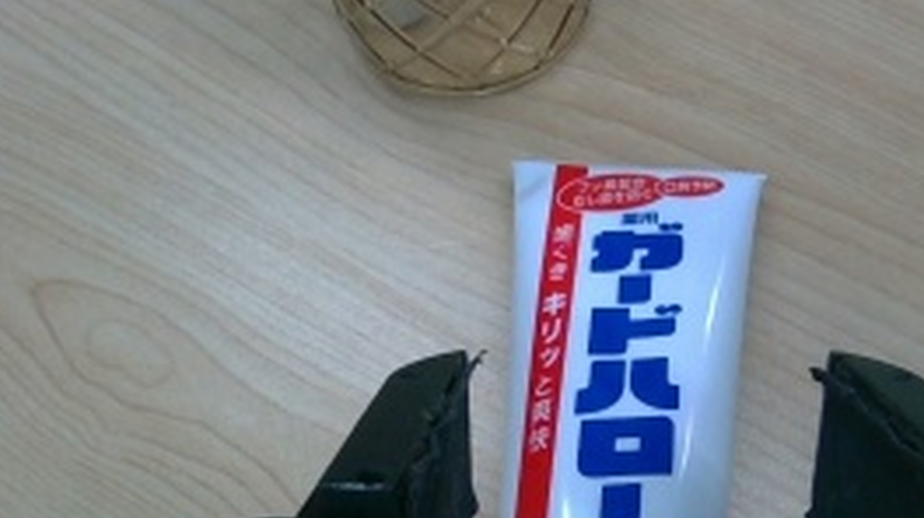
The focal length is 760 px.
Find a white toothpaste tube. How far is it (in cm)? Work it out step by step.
Location: (621, 467)
Opposite edges: (506, 469), (729, 482)
Size in the image = √((729 − 506)² + (482 − 469)²) = 223 px
Actual size ≈ 4.2 cm
Depth = focal length × actual size / size in the image = 760 × 4.2 / 223 = 14.3 cm
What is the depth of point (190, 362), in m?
0.18
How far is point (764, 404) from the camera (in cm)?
17.4
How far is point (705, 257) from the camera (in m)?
0.16
